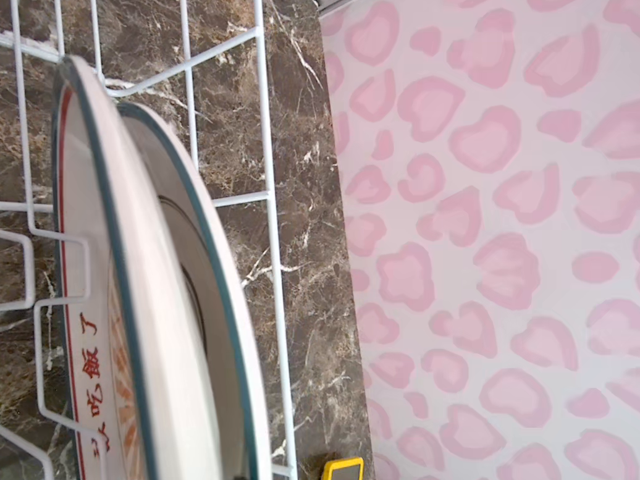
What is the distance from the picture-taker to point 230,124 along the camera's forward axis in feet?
1.260

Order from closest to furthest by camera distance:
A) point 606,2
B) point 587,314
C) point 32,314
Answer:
1. point 32,314
2. point 606,2
3. point 587,314

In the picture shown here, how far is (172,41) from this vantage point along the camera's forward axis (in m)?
0.327

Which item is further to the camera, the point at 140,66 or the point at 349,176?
the point at 349,176

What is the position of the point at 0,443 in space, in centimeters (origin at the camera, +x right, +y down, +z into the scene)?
(-17.0, 10.3, 18.4)

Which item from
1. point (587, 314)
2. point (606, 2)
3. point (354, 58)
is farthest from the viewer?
point (354, 58)

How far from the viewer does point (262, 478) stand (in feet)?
0.270

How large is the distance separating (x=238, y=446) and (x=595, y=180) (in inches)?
21.62

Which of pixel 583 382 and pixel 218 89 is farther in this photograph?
pixel 583 382

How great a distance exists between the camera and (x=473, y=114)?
576mm

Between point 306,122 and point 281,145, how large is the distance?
6.6cm

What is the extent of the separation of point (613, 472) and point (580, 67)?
1.388ft

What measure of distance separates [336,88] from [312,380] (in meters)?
0.392

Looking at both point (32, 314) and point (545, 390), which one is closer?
point (32, 314)

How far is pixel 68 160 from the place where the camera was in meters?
0.137

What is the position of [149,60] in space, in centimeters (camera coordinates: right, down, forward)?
(-13.2, -13.0, 30.4)

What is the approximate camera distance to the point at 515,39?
54.9 centimetres

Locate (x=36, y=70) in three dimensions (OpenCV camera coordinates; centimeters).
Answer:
(-17.2, -9.8, 22.3)

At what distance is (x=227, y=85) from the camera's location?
38.4cm

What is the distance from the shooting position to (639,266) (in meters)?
0.533

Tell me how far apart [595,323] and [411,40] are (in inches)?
14.88

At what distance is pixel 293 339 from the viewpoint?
44.6 cm
